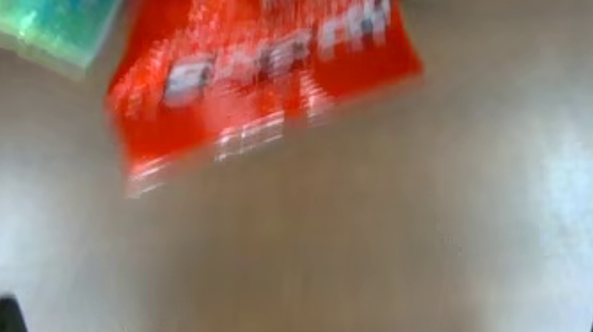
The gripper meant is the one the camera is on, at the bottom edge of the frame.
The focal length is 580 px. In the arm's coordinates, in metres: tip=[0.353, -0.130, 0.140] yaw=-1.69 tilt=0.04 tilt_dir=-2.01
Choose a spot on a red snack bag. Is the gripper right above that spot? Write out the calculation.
Red snack bag: pixel (270, 34)
Spot straight below the gripper: (298, 76)
Gap right in the image ~ -0.009 m
Gap up in the image ~ 0.015 m
Image right, in the arm's axes = (cos(yaw), sin(yaw)) = (cos(-1.69), sin(-1.69)) = (-0.119, -0.993)
Image up, in the arm's axes = (-sin(yaw), cos(yaw)) = (0.993, -0.119)
Move = gap right * image right + gap up * image up = -0.009 * (-0.119, -0.993) + 0.015 * (0.993, -0.119) = (0.016, 0.007) m
Target = tip + move = (0.353, -0.130) + (0.016, 0.007) = (0.369, -0.123) m
Length of the move = sqrt(0.016**2 + 0.007**2) = 0.017 m
Lined up (within 0.02 m)? 0.017 < 0.02, so yes
